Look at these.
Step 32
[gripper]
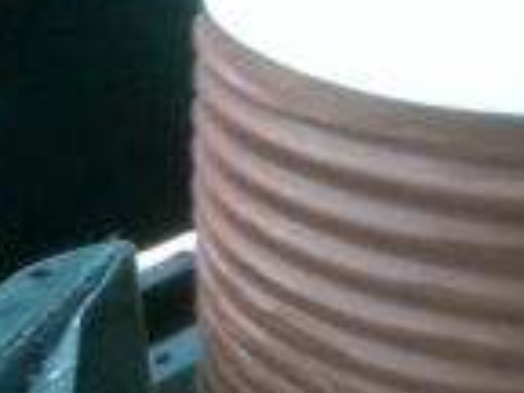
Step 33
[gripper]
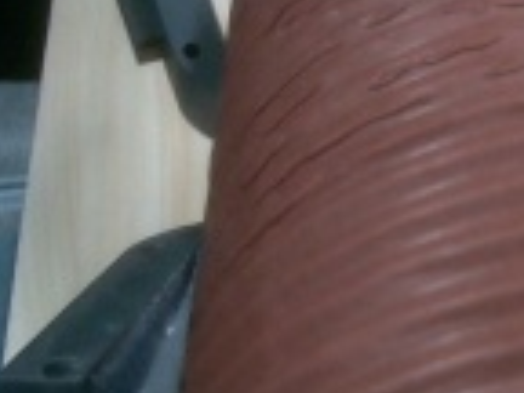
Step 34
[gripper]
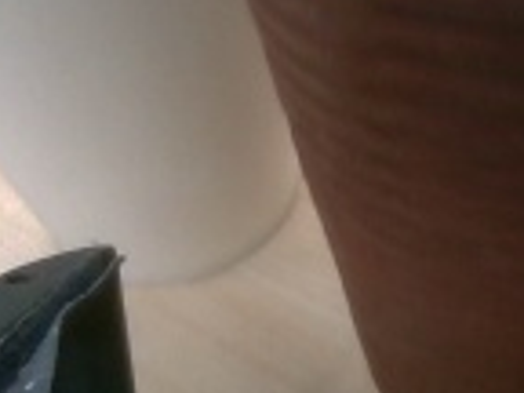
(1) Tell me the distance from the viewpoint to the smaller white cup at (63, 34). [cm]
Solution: 11.4
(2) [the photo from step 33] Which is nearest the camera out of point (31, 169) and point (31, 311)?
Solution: point (31, 311)
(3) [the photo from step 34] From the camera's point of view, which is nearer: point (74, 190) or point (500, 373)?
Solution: point (500, 373)
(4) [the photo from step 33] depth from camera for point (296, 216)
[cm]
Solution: 6.1
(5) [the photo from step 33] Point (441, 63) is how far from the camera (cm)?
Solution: 5.8
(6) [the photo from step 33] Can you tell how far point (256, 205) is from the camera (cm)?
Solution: 6.6
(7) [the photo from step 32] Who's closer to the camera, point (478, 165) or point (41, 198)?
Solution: point (478, 165)
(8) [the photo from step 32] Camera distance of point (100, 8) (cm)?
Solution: 134.2
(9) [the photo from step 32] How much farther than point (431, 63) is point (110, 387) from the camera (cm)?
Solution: 2.9
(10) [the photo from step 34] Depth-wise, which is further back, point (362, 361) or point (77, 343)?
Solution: point (362, 361)
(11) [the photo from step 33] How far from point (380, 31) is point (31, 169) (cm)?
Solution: 25.3
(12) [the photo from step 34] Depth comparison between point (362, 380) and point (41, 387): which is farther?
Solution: point (362, 380)
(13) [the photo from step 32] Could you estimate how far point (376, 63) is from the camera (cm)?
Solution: 5.3
